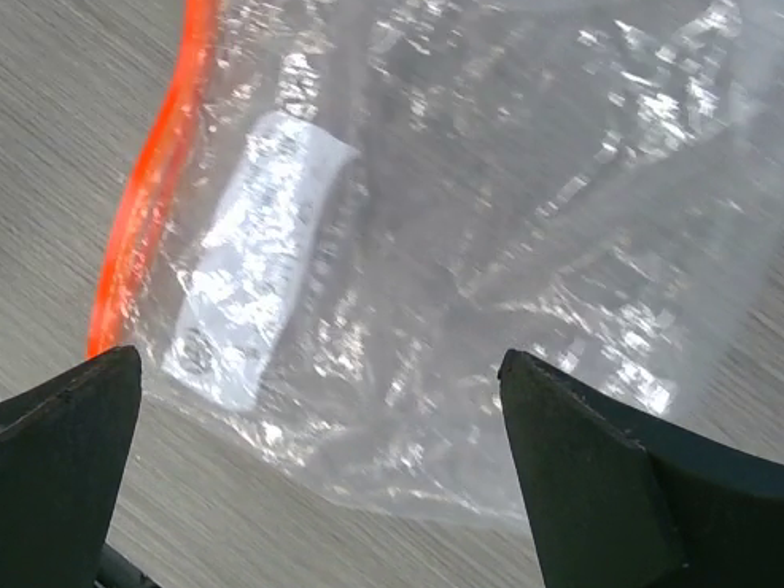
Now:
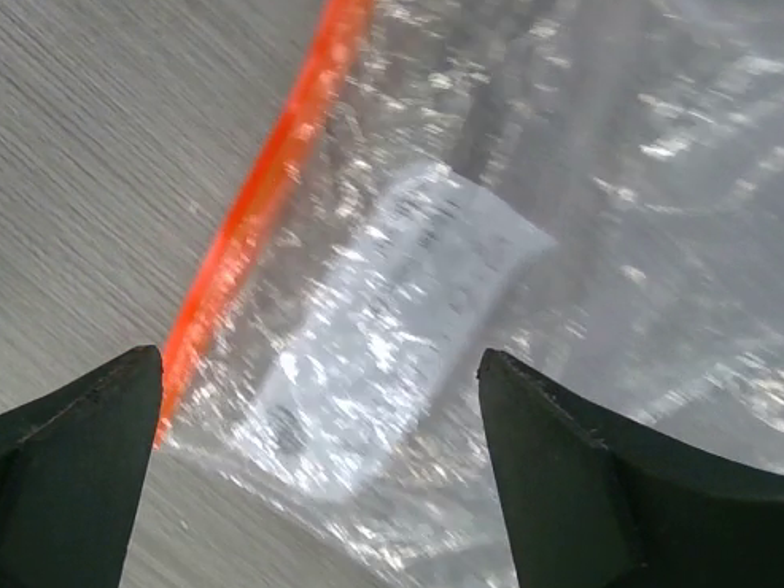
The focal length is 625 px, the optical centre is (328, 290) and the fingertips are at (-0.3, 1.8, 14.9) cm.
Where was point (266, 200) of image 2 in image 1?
[162, 158]
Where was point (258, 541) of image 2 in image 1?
[199, 467]
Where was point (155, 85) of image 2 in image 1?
[87, 88]
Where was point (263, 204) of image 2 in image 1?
[160, 161]
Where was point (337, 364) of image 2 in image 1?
[227, 282]
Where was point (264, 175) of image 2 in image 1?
[159, 139]
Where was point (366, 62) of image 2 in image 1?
[219, 41]
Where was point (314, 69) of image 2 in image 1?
[186, 52]
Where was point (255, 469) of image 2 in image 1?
[181, 389]
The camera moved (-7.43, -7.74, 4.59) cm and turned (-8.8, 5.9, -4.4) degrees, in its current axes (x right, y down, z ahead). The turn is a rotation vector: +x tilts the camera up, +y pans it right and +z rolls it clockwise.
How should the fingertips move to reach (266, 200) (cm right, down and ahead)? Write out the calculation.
In image 1: (162, 158)
Lens distortion: small
Corrected for the turn = (162, 158) rotated by (8.8, -5.9, 4.4) degrees = (96, 31)
Disparity in x = 96 - 266 = -170 px
Pixels from centre = 96 - 328 = -232 px
Depth = (focal length * move right - pixels from centre * move ahead) / disparity = (625 * (-7.43) - (-232) * 4.59) / (-170) = (-4643.75 - (-1064.88)) / (-170) = -3578.87 / (-170) = 21.1 cm
Right of the camera = (x - centre x) * depth / focal length = (266 - 328) * 21.1 / 625 = -2.1 cm
Down from the camera = (y - centre y) * depth / focal length = (200 - 290) * 21.1 / 625 = -3.0 cm
Offset = (right, down, depth) - fingertips = (-2.1, -3.0, 21.1) - (-0.3, 1.8, 14.9) = (-1.8, -4.8, 6.2) cm
Between the fingers? no
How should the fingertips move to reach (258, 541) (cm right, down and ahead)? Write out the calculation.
In image 1: (199, 467)
Lens distortion: small
Corrected for the turn = (199, 467) rotated by (8.8, -5.9, 4.4) degrees = (125, 358)
Disparity in y = 358 - 541 = -183 px
Pixels from centre = 358 - 290 = 68 px
Depth = (focal length * move down - pixels from centre * move ahead) / disparity = (625 * (-7.74) - 68 * 4.59) / (-183) = (-4837.5 - 312.12) / (-183) = -5149.62 / (-183) = 28.1 cm
Right of the camera = (x - centre x) * depth / focal length = (258 - 328) * 28.1 / 625 = -3.1 cm
Down from the camera = (y - centre y) * depth / focal length = (541 - 290) * 28.1 / 625 = 11.3 cm
Offset = (right, down, depth) - fingertips = (-3.1, 11.3, 28.1) - (-0.3, 1.8, 14.9) = (-2.8, 9.5, 13.2) cm
Between the fingers? no
